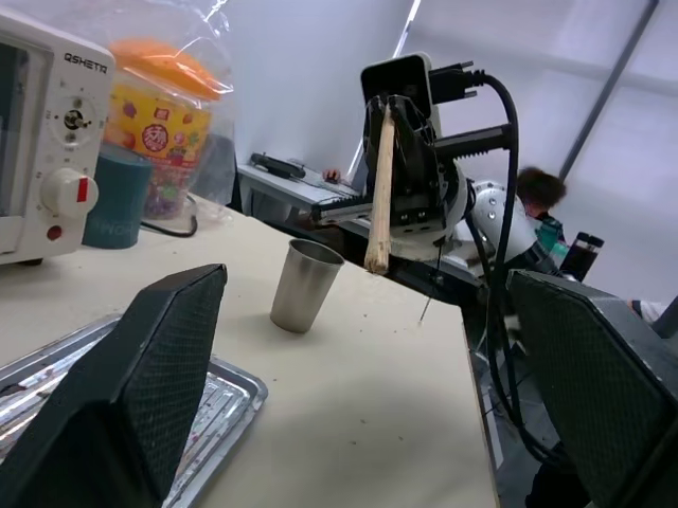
### I'm about to grab the cup. How wide is it? I need it in cm.
roughly 5.1cm

### How much length does the cup have? I need it in cm.
roughly 10.3cm

